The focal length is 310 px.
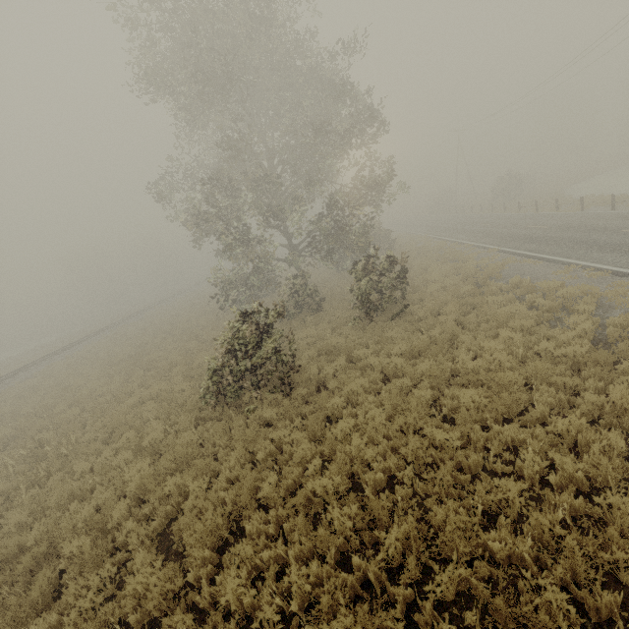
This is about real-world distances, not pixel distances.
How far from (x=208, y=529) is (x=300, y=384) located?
16.2 ft

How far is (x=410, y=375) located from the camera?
8.90 meters

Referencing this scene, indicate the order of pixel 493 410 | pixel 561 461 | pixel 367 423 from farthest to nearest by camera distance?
1. pixel 367 423
2. pixel 493 410
3. pixel 561 461

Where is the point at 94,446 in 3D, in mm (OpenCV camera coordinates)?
(-7159, 4308, 10250)

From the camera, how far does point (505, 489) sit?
4.69m

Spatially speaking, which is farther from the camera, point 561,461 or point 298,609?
point 561,461

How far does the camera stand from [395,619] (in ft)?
13.6

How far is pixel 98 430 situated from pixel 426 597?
1203 centimetres

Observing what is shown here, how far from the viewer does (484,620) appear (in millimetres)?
3887

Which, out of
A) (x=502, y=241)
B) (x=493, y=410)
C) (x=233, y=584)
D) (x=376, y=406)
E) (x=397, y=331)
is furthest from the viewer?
(x=502, y=241)

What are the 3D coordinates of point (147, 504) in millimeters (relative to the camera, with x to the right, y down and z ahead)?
(-3704, 4228, 6992)

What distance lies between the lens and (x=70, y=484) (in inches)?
343

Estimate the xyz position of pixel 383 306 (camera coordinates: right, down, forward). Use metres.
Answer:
(2.89, -0.35, 13.11)

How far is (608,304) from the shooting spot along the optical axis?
9594mm

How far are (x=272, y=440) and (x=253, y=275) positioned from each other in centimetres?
1386

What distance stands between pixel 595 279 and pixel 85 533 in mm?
16796

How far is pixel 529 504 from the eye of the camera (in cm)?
501

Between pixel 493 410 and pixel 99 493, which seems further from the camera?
pixel 99 493

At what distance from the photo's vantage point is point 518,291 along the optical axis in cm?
1209

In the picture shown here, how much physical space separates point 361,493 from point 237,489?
105 inches

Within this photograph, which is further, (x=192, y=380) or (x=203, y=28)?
(x=203, y=28)
